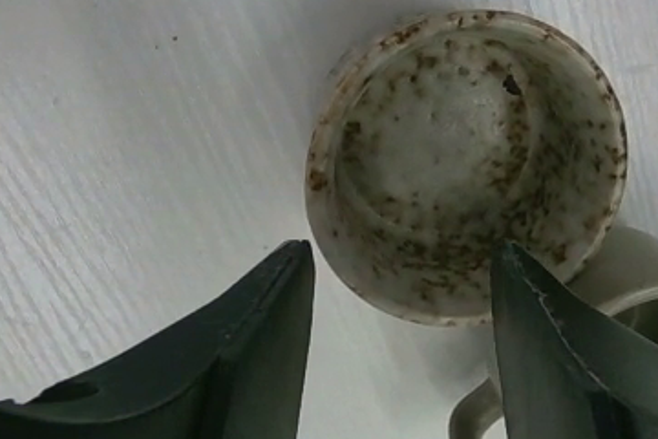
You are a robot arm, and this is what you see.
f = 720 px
**Question:** How far ahead of the fingertips is the cup @ 468,134, measured along the gripper's pointing direction? Roughly is fine.
**Answer:** 45 mm

**Question:** In this wrist-cam shot, is the cup @ 468,134 on the left or the right side of the fingers?
**Answer:** Right

